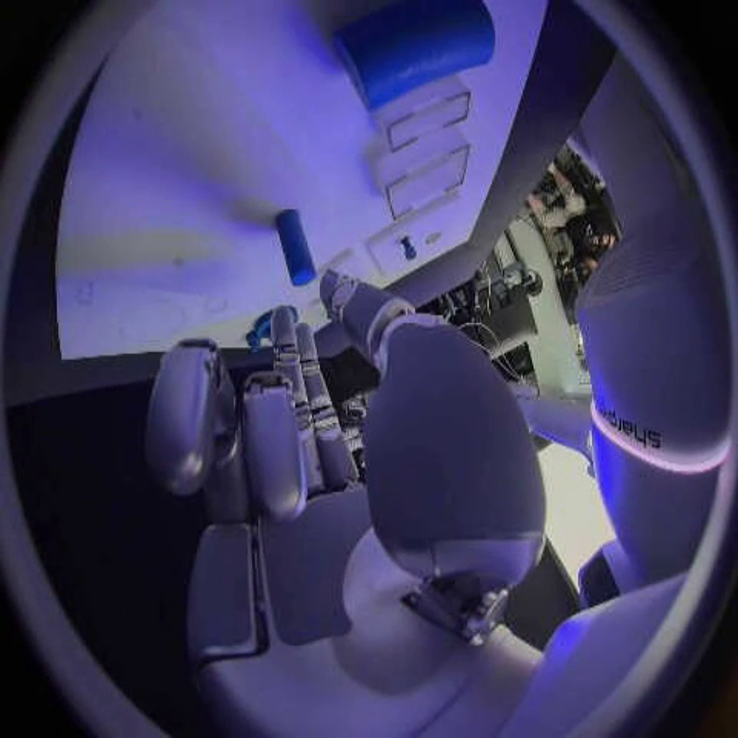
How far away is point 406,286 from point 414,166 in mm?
306

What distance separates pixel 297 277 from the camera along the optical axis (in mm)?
112

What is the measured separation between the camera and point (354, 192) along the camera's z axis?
137 millimetres

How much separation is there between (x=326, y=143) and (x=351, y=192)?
4.6 cm

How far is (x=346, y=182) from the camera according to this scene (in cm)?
12.5

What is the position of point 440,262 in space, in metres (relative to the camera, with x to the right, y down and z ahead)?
(0.148, -0.167, 0.367)

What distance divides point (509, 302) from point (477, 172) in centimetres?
153.7

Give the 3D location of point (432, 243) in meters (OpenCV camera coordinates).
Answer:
(0.099, -0.146, 0.270)

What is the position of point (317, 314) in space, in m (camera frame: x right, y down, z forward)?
(-0.076, -0.071, 0.326)

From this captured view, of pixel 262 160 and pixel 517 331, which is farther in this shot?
pixel 517 331

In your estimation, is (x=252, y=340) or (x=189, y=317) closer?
(x=189, y=317)

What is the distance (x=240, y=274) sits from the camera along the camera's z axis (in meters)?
0.153

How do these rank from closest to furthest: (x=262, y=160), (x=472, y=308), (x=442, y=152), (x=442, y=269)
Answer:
(x=262, y=160) < (x=442, y=152) < (x=442, y=269) < (x=472, y=308)

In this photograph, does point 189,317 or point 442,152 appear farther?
point 189,317

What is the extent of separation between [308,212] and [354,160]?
0.046 m

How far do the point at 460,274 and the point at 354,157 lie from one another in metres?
0.511

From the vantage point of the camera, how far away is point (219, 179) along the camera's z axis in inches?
2.95

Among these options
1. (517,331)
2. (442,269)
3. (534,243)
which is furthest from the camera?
(534,243)

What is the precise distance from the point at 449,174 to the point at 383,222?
7.5cm

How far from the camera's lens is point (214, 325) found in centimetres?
19.5

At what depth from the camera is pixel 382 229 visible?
193mm

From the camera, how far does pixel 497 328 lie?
1295 mm

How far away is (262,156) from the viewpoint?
0.259 feet
